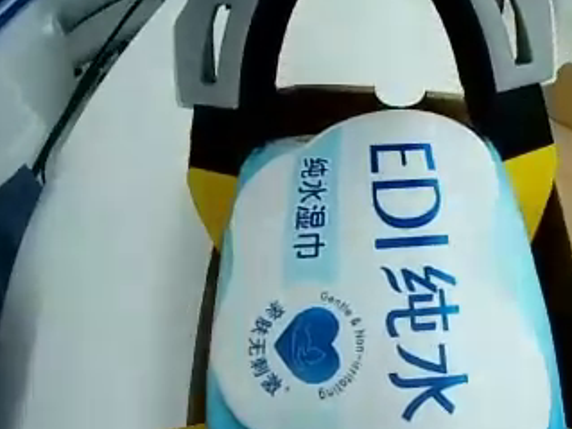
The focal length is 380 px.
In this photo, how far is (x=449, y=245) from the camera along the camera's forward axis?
0.081 m

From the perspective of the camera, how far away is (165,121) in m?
0.356

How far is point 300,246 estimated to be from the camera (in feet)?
0.297

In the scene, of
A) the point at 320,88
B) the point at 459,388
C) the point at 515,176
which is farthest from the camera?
the point at 320,88

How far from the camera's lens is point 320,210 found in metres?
0.096

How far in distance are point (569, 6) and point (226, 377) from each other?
25.83 inches

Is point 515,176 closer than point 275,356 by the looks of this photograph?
No

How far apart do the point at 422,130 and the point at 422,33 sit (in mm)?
363

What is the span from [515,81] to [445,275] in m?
0.069

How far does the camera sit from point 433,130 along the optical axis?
0.348ft

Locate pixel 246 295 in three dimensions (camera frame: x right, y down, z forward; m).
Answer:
(-0.010, 0.019, 0.087)

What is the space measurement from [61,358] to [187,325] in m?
0.114

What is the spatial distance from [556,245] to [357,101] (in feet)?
0.420

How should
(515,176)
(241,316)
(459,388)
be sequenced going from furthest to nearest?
1. (515,176)
2. (241,316)
3. (459,388)

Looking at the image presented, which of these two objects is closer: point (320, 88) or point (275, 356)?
point (275, 356)

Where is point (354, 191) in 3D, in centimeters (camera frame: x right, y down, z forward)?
(1.8, -0.6, 9.7)

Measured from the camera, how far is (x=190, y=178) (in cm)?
13.1

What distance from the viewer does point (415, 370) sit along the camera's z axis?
0.065 meters

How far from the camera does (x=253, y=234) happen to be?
0.321 feet

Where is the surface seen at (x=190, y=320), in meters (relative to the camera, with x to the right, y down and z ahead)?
(-0.065, 0.067, 0.237)

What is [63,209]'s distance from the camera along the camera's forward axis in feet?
1.043

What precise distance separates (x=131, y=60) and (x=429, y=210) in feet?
1.603

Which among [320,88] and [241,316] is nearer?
[241,316]
